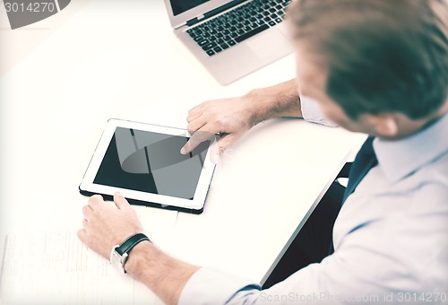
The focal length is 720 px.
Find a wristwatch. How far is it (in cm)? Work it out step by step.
Location: (124, 250)
Endpoints: (112, 265), (141, 233)
Apparent size = sqrt((141 - 112)^2 + (265 - 233)^2) = 43 px
True size: about 7.4 cm
Depth = focal length * true size / apparent size = 720 * 7.4 / 43 = 123.9 cm
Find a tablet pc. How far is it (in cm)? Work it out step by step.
Location: (149, 166)
Endpoints: (91, 157), (211, 177)
Apparent size = sqrt((211 - 91)^2 + (177 - 157)^2) = 122 px
True size: about 22.8 cm
Depth = focal length * true size / apparent size = 720 * 22.8 / 122 = 134.6 cm
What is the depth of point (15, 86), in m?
1.49
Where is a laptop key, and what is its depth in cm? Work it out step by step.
Location: (251, 33)
Endpoints: (236, 40), (274, 22)
Apparent size = sqrt((274 - 236)^2 + (40 - 22)^2) = 42 px
True size: about 9.3 cm
Depth = focal length * true size / apparent size = 720 * 9.3 / 42 = 159.4 cm
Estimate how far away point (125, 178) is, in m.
1.33
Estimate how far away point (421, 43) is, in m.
1.04
